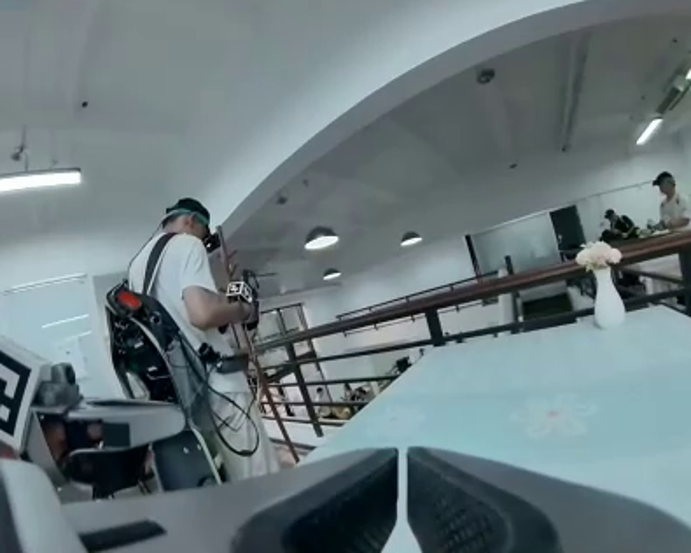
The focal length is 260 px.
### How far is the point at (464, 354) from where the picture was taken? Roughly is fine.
0.90 m

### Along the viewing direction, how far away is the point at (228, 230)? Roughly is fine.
2.62 m

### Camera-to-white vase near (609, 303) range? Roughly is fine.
0.58 m

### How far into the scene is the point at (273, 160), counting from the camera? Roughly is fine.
1.94 m

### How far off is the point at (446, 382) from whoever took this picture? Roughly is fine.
0.69 m

